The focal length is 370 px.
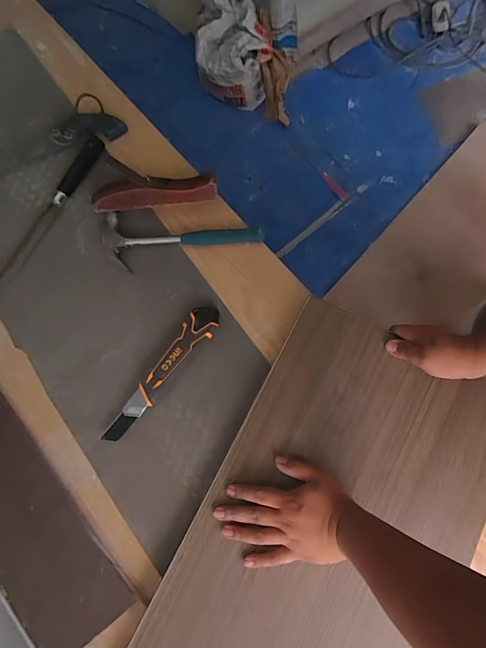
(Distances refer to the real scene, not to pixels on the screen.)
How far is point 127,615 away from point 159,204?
1.906 feet

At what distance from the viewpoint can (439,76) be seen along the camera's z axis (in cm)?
139.7

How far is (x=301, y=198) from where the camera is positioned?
1.325 meters

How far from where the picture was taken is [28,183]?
26.54 inches

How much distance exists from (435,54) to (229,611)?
1.824m

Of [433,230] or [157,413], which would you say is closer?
[157,413]

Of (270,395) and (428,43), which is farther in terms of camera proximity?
(428,43)

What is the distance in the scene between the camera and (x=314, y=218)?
51.33 inches

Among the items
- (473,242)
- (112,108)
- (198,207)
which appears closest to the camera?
(198,207)

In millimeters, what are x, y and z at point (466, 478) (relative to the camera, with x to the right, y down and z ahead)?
(303, 209, 453)

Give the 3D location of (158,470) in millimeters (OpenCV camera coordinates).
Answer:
(-118, 210, 511)

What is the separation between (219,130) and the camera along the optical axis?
1.429 meters

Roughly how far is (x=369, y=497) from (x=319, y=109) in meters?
1.376

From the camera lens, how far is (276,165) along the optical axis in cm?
137.4

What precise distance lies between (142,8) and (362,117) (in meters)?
0.998

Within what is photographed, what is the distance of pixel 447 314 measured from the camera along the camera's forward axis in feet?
3.816

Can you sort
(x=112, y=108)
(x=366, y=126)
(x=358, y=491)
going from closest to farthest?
(x=358, y=491)
(x=112, y=108)
(x=366, y=126)

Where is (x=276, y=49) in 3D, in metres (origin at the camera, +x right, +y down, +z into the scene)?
(0.121, -0.895, 1.309)

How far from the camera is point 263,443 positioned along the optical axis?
0.484m

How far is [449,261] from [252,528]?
44.18 inches

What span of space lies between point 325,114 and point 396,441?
51.09 inches

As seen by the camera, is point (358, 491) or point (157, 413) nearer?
point (358, 491)

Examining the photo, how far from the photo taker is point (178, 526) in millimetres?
482
